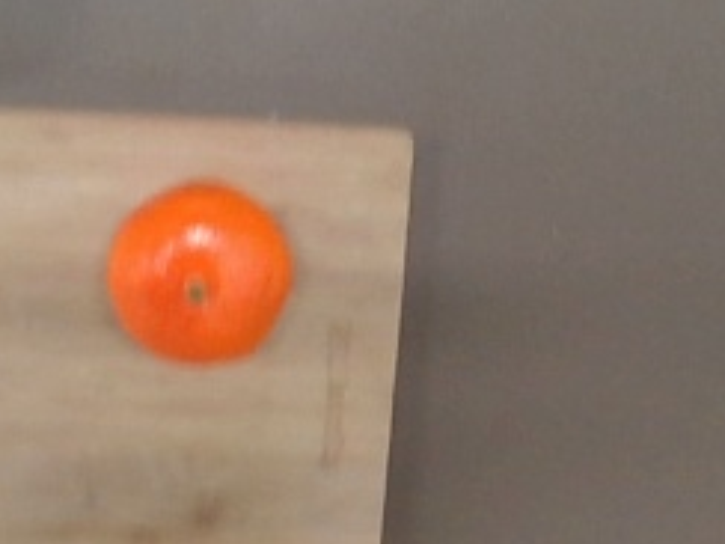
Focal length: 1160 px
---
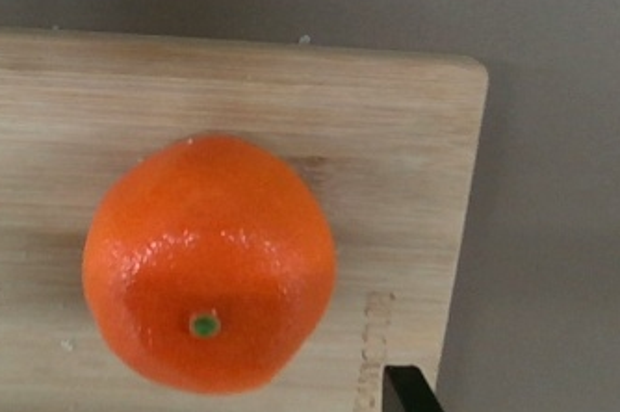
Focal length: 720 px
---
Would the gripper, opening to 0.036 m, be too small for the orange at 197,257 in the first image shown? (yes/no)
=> yes
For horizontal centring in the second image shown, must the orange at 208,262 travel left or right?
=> right
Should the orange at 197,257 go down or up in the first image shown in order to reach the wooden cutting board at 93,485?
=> down
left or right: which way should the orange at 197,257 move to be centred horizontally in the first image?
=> right
